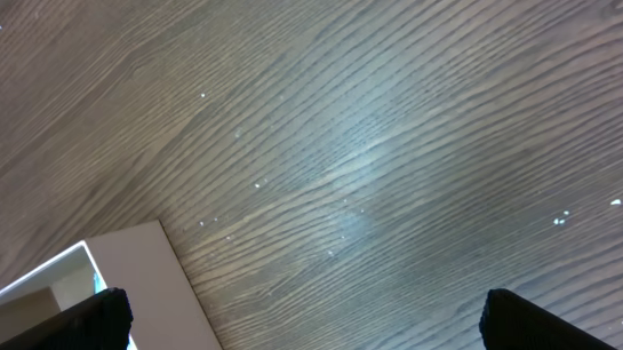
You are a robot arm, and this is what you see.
The point at x=314, y=320 — depth? Roughly is fine.
Answer: 0.37 metres
How far is the point at x=269, y=166 from me, looking through this camera? Roughly is fine.
Answer: 0.37 metres
Order the point at x=460, y=200 and the point at x=127, y=132 by distance to the camera: which is closest?
Answer: the point at x=460, y=200
